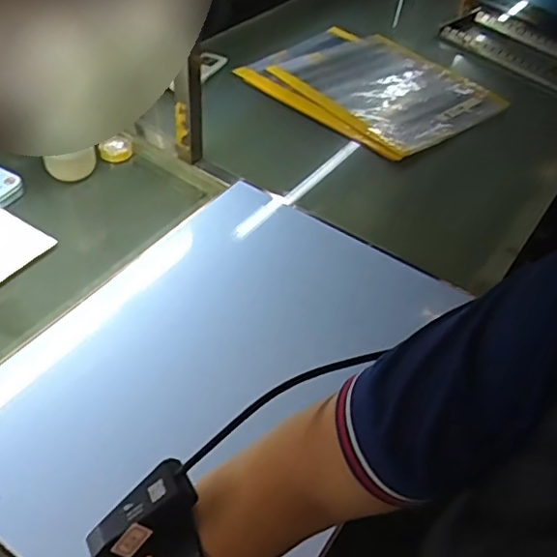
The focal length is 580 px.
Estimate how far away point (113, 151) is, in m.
0.94
